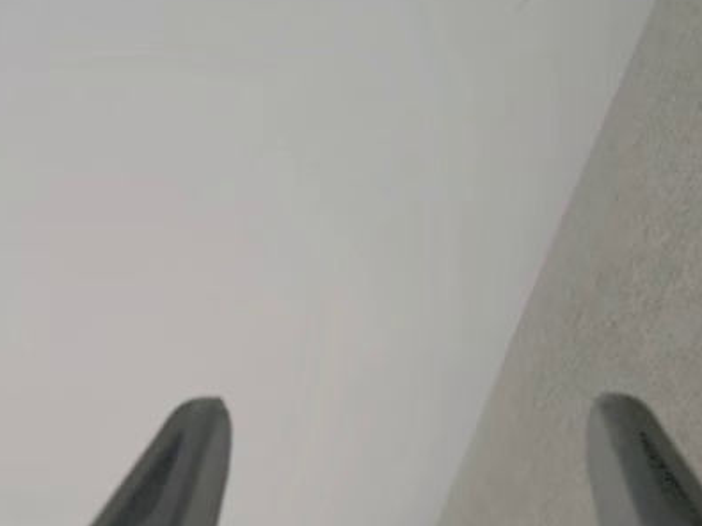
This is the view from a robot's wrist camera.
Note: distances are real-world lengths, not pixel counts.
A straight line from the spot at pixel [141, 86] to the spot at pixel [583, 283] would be 33 cm long.
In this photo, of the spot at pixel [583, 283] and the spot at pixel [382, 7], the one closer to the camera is the spot at pixel [583, 283].
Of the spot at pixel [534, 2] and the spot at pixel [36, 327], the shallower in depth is the spot at pixel [534, 2].
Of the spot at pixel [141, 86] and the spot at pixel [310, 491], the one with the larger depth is the spot at pixel [310, 491].
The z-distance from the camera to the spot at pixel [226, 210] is 62 cm.
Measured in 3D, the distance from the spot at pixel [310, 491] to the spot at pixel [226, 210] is 27 cm.
